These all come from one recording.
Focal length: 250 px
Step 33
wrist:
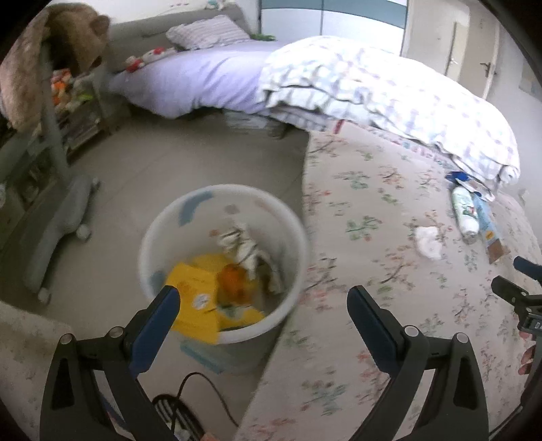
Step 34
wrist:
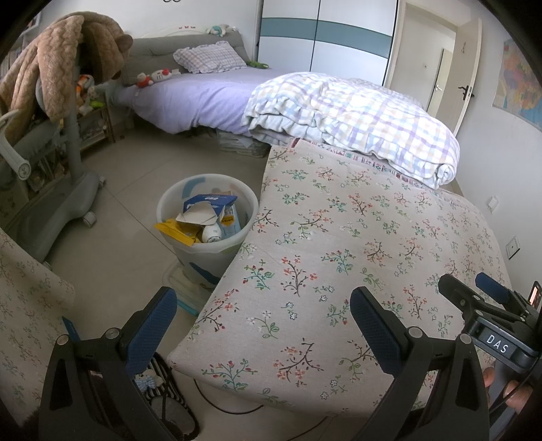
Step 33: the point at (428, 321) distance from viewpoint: 152 mm
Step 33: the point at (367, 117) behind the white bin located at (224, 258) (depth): 61 mm
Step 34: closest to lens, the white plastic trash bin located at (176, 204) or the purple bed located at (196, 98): The white plastic trash bin
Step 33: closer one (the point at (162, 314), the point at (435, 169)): The point at (162, 314)
